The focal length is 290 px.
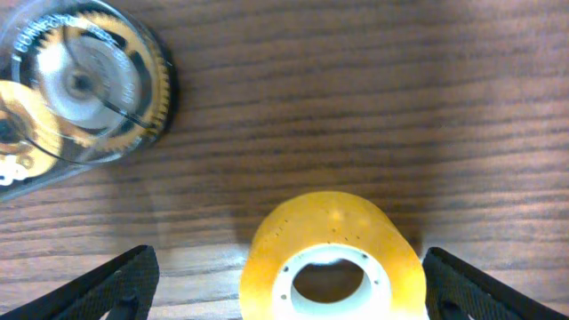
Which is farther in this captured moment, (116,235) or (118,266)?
(116,235)

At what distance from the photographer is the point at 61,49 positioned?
8.0cm

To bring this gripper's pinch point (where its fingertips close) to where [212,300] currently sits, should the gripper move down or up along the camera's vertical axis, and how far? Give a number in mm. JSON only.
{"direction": "down", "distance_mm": 19}

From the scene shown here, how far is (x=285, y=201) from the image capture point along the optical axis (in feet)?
0.325

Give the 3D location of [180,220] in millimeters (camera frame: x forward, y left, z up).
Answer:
(102, 38, -21)

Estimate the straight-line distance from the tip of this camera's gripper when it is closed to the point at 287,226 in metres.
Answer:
0.018

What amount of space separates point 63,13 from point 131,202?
6.0 cm

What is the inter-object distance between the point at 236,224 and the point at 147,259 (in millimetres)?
30

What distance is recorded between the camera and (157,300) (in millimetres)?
108

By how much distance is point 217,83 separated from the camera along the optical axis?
3.62 inches

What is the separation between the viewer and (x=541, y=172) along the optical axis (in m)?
0.095

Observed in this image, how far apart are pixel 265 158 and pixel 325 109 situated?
0.025 metres

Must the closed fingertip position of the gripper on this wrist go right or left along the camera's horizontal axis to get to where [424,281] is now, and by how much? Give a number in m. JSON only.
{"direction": "right", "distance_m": 0.042}

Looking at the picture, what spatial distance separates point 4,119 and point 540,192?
0.558ft

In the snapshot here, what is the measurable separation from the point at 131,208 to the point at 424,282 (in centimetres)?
9.9

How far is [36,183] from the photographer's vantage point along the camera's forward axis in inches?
3.48

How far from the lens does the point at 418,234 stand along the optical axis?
10.0 centimetres

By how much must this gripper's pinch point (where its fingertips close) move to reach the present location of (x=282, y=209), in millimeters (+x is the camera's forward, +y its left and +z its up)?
(0, 0, 17)

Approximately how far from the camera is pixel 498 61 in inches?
3.47

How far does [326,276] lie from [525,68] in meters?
0.093

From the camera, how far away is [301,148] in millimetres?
95

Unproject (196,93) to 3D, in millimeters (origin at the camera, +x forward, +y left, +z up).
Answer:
(93, 29, 21)

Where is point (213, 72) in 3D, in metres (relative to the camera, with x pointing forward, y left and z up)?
(0.091, 0.023, 0.028)

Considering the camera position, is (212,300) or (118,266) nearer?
(118,266)

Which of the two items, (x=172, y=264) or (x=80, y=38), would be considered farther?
(x=172, y=264)
